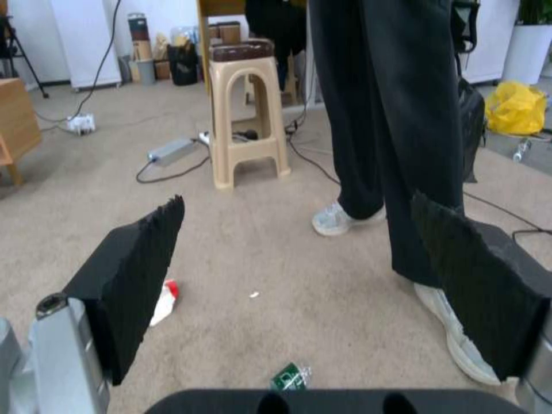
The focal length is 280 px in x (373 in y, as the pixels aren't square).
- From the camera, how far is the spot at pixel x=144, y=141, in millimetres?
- 1940 millimetres
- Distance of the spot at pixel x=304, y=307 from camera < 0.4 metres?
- No
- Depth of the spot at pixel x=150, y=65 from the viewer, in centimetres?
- 356.2 centimetres
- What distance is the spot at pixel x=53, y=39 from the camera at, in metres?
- 3.429 metres
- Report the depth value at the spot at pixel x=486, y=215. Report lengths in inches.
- 42.1 inches
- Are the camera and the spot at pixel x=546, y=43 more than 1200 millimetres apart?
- Yes
